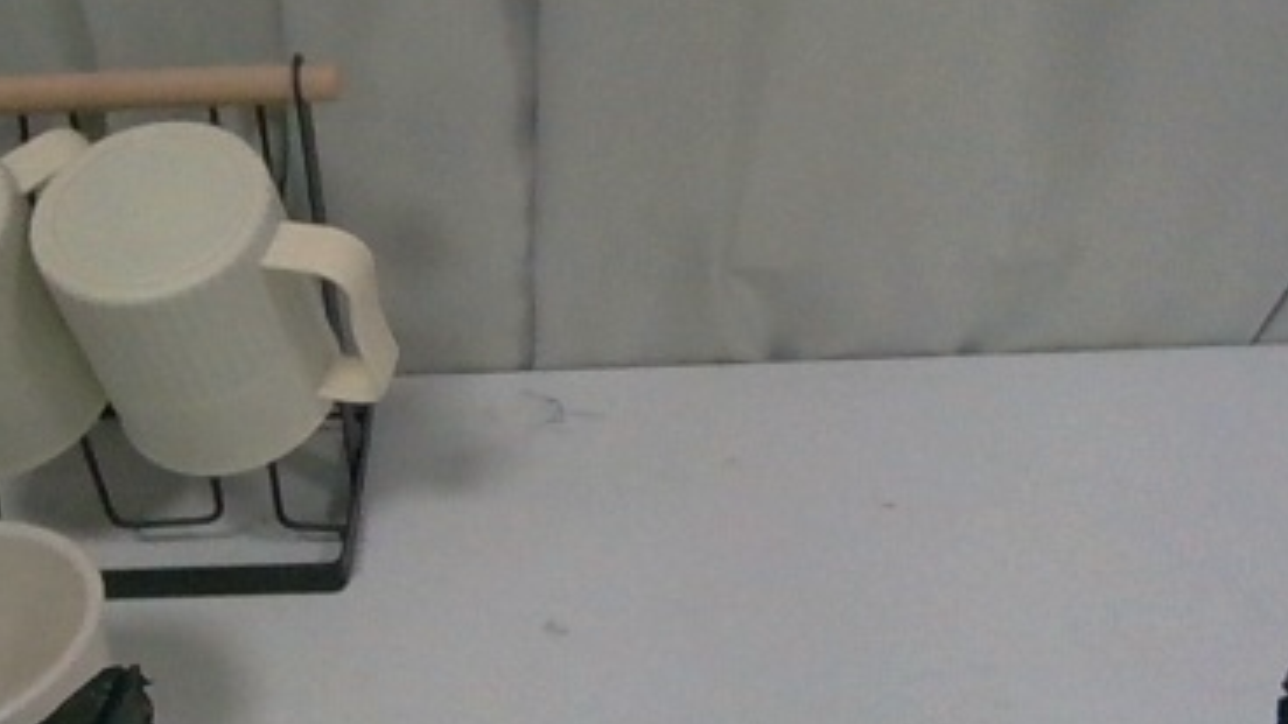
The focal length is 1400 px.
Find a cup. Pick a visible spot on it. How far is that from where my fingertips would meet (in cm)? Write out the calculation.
Where the fingertips would meet: pixel (656, 676), depth ≈ 10.0 cm
Cup: pixel (176, 267), depth ≈ 40.8 cm
Forward = object depth - fingertip depth = 40.8 - 10.0 = 30.8 cm
Right of the fingertips ≈ -11.6 cm
Down from the fingertips ≈ -5.1 cm
Total distance = √(forward² + right² + down²) = √(30.8² + (-11.6)² + (-5.1)²) = 33.3 cm
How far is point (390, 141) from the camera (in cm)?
55.5
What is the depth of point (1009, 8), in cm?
52.2
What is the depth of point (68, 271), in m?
0.409
